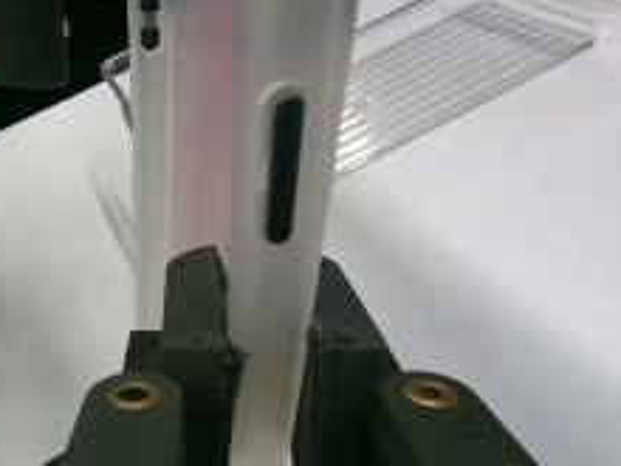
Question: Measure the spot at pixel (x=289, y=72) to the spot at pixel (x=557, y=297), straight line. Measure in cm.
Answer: 21.9 centimeters.

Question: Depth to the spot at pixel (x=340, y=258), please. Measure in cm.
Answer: 29.2 centimeters.

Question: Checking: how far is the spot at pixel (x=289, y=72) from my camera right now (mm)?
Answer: 62 millimeters.

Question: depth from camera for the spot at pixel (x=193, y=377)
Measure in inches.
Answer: 2.9 inches.

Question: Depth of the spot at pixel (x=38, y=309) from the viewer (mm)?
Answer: 303 millimeters.

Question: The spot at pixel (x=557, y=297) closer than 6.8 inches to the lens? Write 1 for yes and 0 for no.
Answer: 0

